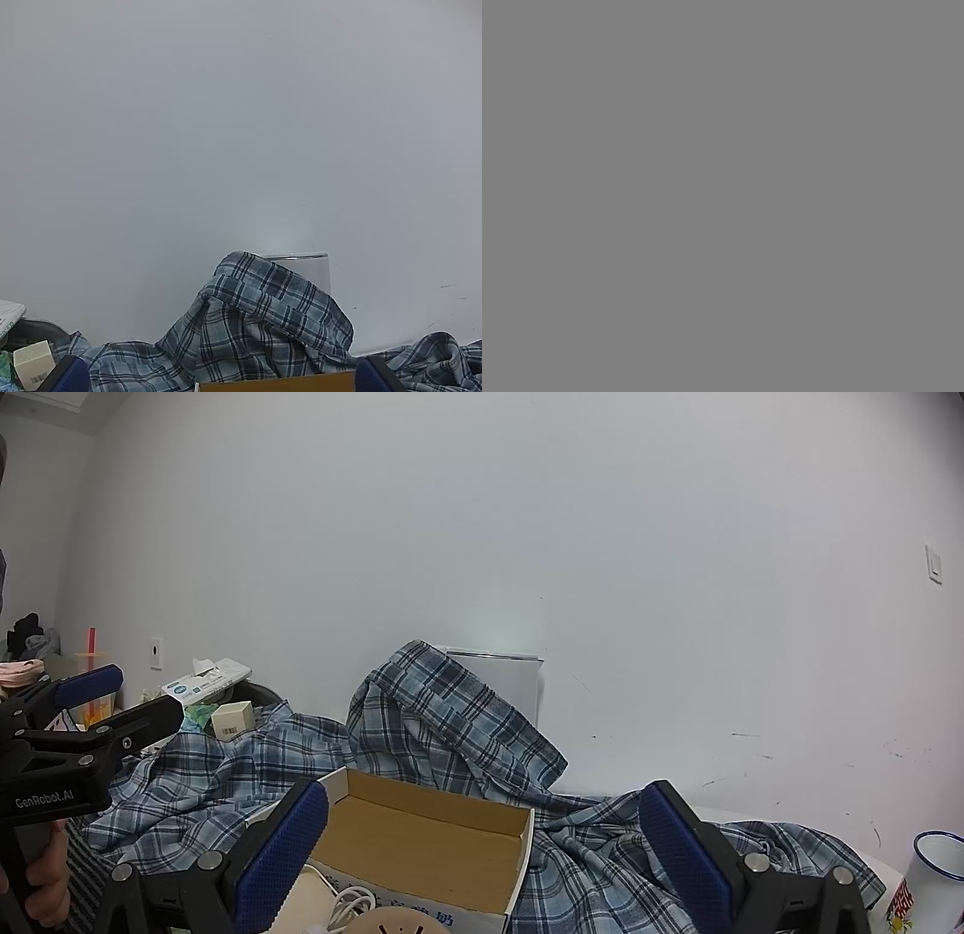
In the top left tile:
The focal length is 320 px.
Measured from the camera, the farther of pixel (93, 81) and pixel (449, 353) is pixel (93, 81).
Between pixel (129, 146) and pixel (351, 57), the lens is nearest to pixel (129, 146).
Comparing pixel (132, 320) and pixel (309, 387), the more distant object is pixel (132, 320).
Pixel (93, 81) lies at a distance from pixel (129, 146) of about 17.2 cm.
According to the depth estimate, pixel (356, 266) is 58.8 cm from the camera.
